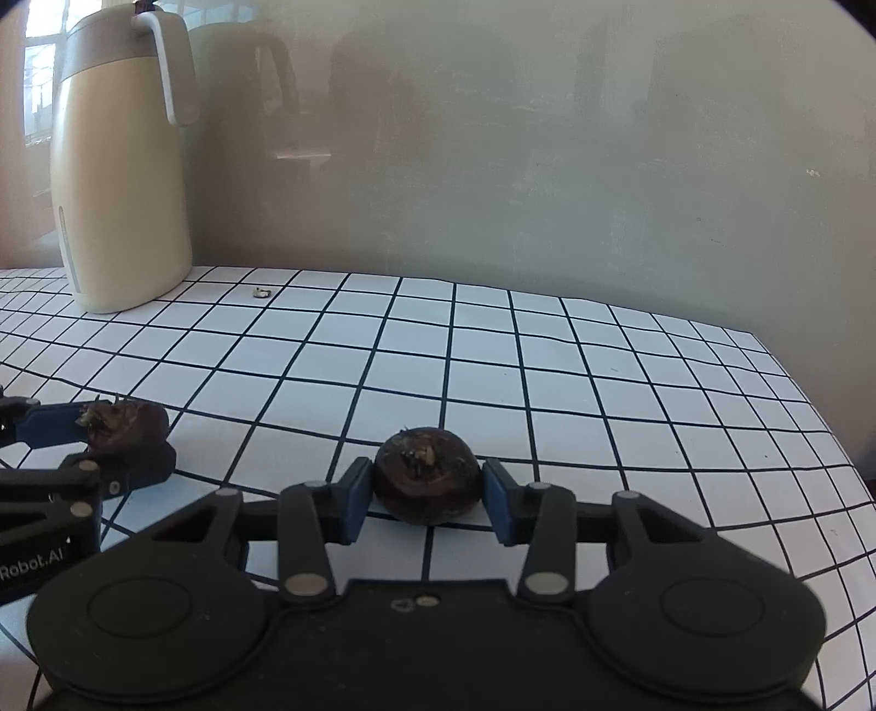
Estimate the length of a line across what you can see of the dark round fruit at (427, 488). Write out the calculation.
True size ≈ 3.4 cm
Opposite edges: (427, 427), (427, 524)
Apparent size = 524 - 427 = 97 px
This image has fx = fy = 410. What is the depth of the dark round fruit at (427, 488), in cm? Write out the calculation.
Depth = focal length * true size / apparent size = 410 * 3.4 / 97 = 14.4 cm
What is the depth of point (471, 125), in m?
0.296
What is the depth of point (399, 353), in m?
0.259
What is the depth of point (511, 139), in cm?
29.9
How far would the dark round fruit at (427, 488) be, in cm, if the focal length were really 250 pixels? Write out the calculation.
Depth = focal length * true size / apparent size = 250 * 3.4 / 97 = 8.8 cm
